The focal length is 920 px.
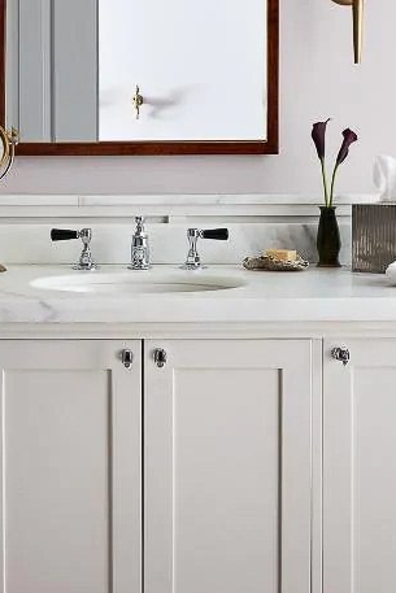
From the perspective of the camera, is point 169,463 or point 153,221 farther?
point 153,221

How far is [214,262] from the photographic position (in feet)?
7.07

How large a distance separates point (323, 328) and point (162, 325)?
11.1 inches

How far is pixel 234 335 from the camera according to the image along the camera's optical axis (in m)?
1.61

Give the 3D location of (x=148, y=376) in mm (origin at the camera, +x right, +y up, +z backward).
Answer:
(-87, -139, -1616)

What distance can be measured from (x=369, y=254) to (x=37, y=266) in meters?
0.75

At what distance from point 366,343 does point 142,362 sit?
1.30 feet

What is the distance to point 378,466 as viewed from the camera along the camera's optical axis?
167 cm

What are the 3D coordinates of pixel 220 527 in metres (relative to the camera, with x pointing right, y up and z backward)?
(0.04, -0.40, -1.65)

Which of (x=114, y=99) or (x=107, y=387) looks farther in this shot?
(x=114, y=99)

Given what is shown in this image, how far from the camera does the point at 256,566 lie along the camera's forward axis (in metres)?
1.66

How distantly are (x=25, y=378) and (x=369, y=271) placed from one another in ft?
2.59

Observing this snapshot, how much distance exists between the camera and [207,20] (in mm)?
2114

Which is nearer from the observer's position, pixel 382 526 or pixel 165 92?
pixel 382 526

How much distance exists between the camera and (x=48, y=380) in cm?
161

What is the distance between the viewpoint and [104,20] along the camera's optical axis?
2.09m

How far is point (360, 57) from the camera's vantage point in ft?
7.06

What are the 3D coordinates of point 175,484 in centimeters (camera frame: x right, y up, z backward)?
(-4, -33, -164)

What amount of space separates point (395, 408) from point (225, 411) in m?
0.30

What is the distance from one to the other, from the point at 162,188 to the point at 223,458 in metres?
0.76

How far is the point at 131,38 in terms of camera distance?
6.88 feet
